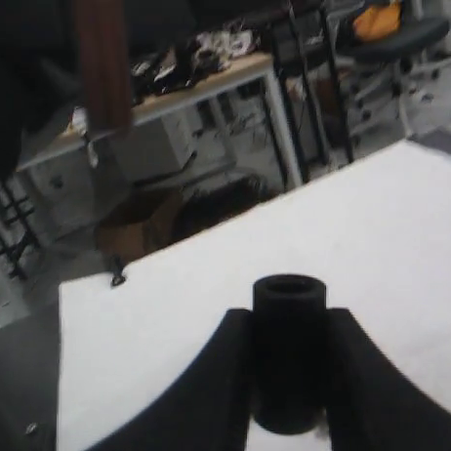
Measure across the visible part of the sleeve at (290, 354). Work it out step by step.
Physical size ≈ 3.5 cm
Opposite edges: (289, 274), (291, 434)
Size in pixels = √((291 − 289)² + (434 − 274)²) = 160 px
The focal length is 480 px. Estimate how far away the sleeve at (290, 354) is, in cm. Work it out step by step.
Distance = focal length × physical size ÷ size in pixels = 480 × 3.5 ÷ 160 = 10.5 cm
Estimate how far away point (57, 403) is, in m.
0.51
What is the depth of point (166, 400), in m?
0.08
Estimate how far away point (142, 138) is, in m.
2.96
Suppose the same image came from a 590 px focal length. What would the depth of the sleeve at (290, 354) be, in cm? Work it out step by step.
Distance = focal length × physical size ÷ size in pixels = 590 × 3.5 ÷ 160 = 12.9 cm
